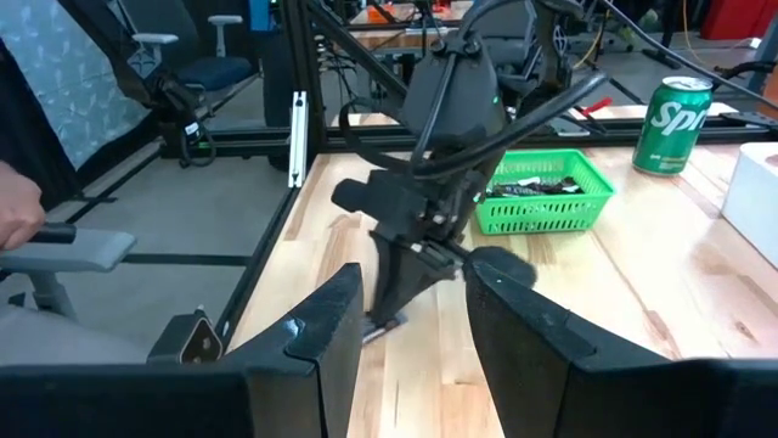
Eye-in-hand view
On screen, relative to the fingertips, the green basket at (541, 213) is higher.
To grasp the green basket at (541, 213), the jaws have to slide right.
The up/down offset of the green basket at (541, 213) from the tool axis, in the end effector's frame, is 95 millimetres down.
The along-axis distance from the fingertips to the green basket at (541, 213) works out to 312 millimetres.
